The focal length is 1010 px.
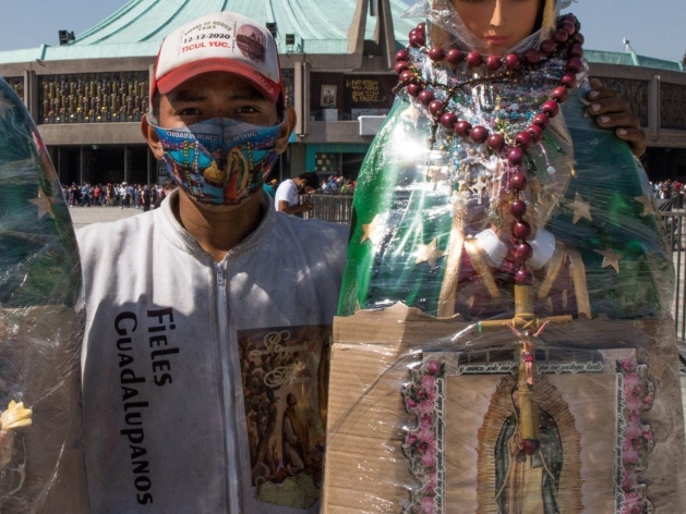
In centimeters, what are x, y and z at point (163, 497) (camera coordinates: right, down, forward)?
(-47, 63, 264)

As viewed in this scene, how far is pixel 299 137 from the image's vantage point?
1763 inches

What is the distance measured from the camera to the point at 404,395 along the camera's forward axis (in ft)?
7.90

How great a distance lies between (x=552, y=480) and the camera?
2.44m

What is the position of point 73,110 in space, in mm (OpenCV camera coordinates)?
(-12604, -6883, 46244)

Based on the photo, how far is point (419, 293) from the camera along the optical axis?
243 centimetres

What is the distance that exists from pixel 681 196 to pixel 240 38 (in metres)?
31.7

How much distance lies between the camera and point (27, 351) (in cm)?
234

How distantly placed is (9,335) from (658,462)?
158 cm

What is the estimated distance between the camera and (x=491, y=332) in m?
2.39

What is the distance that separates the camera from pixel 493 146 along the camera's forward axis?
249 centimetres

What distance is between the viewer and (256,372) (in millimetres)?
2647

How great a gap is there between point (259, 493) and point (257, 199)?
0.81 metres

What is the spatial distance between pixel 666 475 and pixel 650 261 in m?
0.51

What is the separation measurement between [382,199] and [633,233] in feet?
2.00

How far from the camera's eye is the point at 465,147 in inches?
99.1

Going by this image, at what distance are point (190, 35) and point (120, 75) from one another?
4445cm

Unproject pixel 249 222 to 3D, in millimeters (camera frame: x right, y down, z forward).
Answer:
(-262, -96, 2815)
